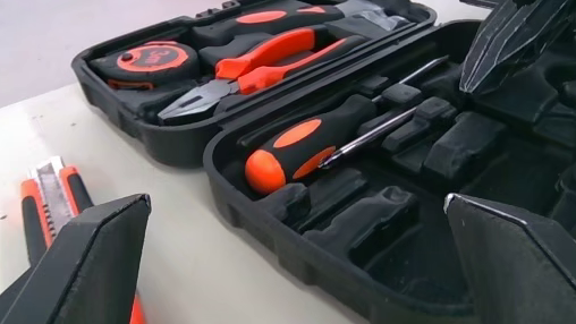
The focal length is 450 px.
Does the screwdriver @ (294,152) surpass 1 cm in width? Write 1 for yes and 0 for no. 1
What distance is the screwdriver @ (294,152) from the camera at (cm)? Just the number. 20.6
